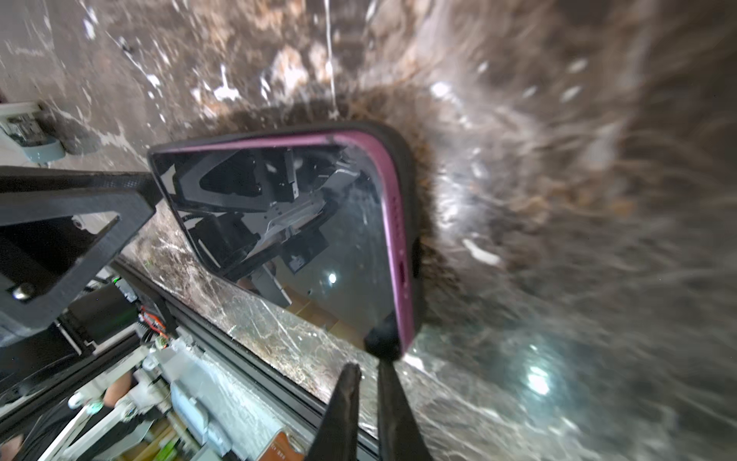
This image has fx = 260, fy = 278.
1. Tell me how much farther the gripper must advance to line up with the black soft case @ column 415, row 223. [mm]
7 mm
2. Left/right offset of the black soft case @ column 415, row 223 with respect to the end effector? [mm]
15 mm right
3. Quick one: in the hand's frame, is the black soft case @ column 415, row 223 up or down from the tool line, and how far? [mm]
55 mm up
